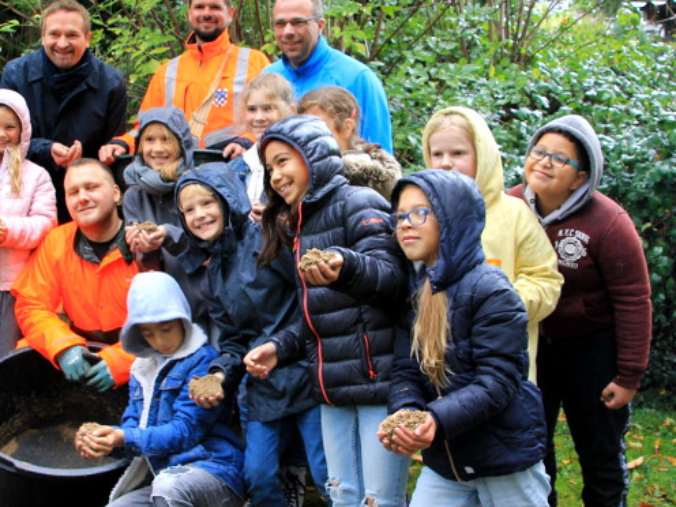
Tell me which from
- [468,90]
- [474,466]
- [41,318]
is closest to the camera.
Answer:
[474,466]

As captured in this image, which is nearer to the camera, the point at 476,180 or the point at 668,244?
the point at 476,180

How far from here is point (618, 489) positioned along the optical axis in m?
3.48

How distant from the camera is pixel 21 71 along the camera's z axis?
4.71 meters

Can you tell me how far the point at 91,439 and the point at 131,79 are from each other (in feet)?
12.1

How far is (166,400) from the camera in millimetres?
3477

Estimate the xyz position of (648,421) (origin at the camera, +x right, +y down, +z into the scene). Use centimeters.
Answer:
(199, 108, 550)

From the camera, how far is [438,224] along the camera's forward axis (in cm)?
271

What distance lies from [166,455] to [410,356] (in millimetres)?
1217

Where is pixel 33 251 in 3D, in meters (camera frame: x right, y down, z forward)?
(-1.66, -0.01, 4.40)

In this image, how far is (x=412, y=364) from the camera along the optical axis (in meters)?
2.83

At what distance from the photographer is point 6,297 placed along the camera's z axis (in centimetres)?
437

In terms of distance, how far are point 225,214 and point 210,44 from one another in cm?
161

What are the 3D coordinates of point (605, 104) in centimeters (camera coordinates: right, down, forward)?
(191, -107, 603)

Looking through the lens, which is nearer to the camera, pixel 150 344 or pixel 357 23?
pixel 150 344

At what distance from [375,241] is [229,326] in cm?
89

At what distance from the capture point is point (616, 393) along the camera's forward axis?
3356mm

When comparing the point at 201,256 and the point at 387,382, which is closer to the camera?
the point at 387,382

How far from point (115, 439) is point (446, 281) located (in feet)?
4.71

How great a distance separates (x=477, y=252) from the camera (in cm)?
273

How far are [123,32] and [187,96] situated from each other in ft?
5.50

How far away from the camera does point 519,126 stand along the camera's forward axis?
583cm

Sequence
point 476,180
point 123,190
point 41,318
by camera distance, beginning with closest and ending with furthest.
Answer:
1. point 476,180
2. point 41,318
3. point 123,190
